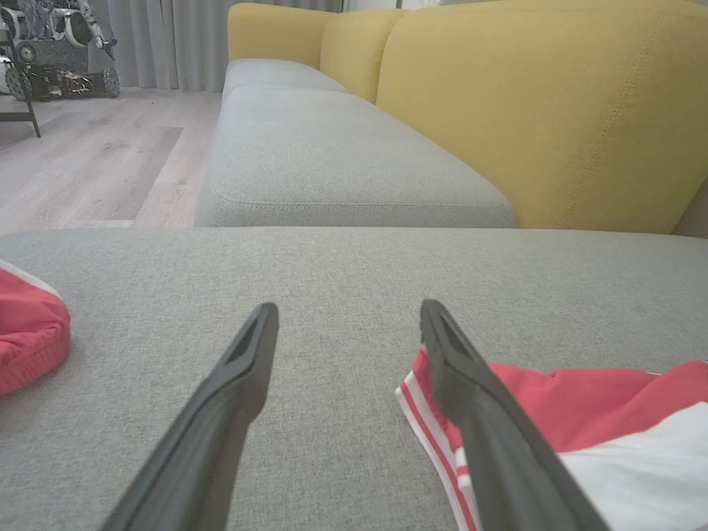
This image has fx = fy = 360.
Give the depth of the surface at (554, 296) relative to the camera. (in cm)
31.2 centimetres
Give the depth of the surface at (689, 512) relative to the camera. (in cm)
13.7 centimetres
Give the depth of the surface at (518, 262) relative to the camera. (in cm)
36.4 centimetres
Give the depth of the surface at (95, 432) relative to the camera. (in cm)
16.9 centimetres
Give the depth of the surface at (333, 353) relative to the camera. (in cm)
22.9 centimetres
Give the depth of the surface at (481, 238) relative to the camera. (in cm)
42.1 centimetres
